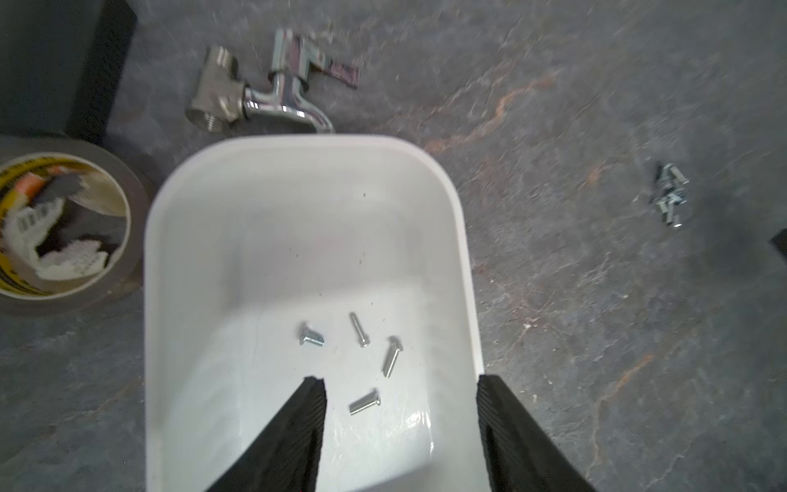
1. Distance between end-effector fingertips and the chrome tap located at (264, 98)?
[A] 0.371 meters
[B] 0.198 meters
B
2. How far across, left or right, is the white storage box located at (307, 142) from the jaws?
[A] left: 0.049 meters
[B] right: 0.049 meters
A
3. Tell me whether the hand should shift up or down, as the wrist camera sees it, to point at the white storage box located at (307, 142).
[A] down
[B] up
B
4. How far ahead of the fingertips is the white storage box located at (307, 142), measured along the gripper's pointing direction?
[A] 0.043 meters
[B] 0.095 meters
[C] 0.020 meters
B
